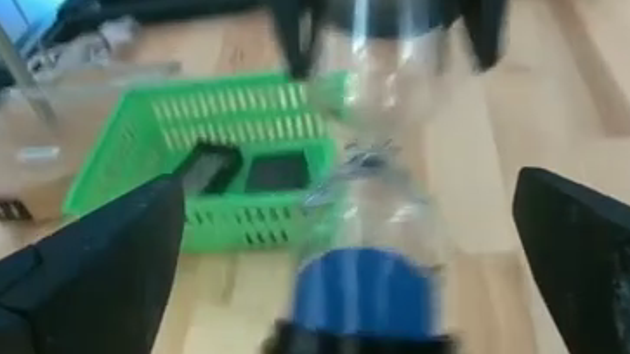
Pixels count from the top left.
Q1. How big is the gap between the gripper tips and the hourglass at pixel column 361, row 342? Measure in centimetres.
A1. Approximately 2.8 cm.

